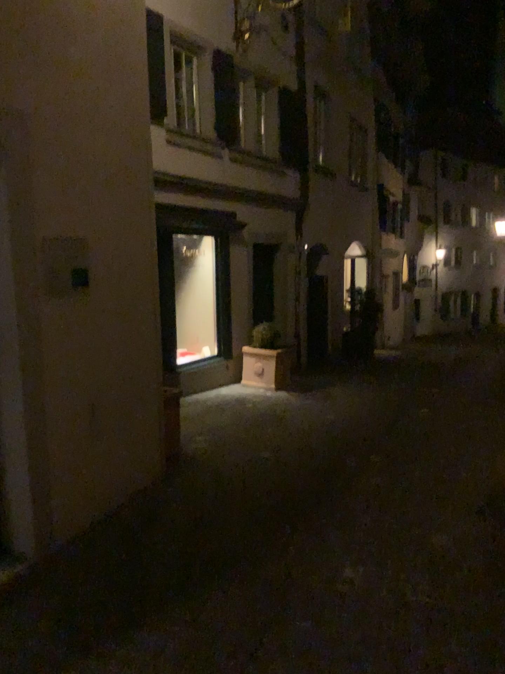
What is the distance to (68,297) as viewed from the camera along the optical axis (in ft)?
10.3

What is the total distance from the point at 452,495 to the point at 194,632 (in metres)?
2.34

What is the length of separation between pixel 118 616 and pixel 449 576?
66.9 inches

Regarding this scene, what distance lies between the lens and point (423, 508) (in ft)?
12.7

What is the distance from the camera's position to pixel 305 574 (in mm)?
3035

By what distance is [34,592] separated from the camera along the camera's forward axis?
9.13 feet

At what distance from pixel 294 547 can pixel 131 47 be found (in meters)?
3.37

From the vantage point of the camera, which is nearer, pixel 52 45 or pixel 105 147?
pixel 52 45

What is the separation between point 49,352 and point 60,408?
331mm

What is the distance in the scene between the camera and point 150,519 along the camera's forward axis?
11.9ft

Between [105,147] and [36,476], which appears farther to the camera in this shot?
[105,147]

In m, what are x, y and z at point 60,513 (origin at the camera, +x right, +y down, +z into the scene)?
(-1.07, 1.03, 3.15)

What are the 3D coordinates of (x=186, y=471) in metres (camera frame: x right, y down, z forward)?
(-0.53, 1.16, 4.63)

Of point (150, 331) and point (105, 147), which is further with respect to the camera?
point (150, 331)

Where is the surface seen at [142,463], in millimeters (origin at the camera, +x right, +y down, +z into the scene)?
(-785, 959, 4039)

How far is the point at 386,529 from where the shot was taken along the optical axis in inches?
140

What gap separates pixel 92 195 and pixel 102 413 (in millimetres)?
1337

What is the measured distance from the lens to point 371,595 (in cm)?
281

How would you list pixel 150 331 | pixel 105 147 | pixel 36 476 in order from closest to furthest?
pixel 36 476 → pixel 105 147 → pixel 150 331

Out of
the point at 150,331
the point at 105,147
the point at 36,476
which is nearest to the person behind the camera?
the point at 36,476

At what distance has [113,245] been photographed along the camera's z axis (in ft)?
11.7

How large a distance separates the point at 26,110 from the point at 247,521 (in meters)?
2.73

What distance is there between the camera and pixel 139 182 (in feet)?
12.8
